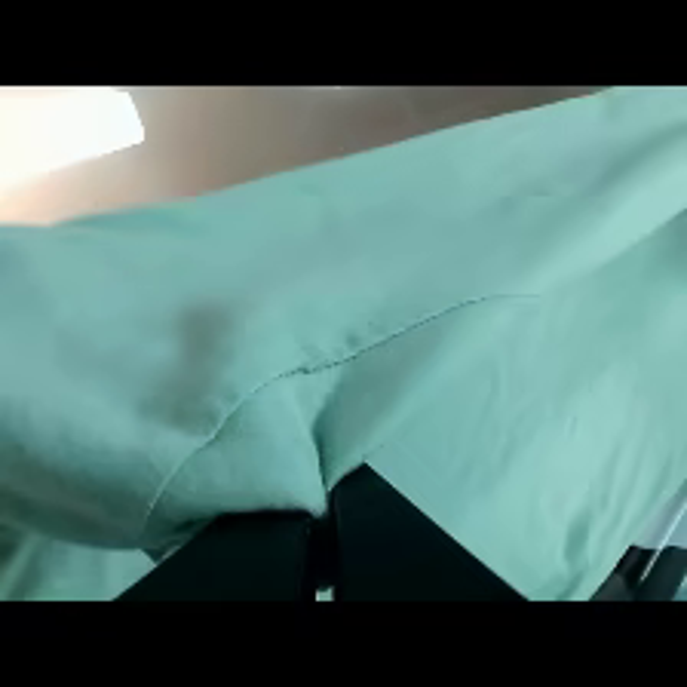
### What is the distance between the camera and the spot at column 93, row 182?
25.3 cm

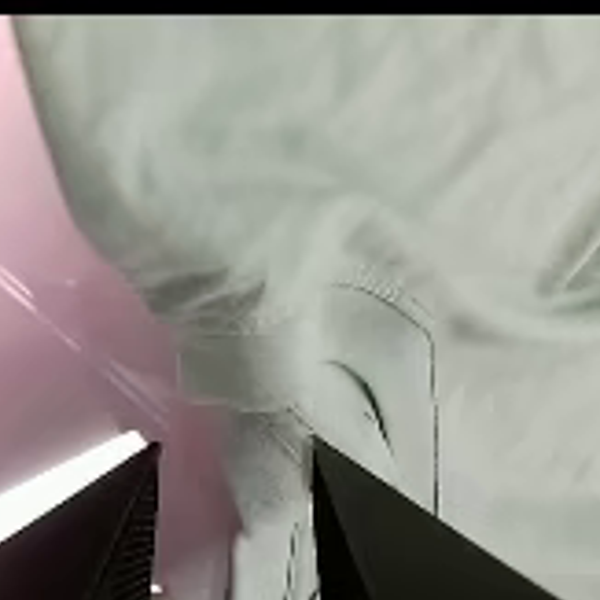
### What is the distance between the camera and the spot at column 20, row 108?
17.4 cm

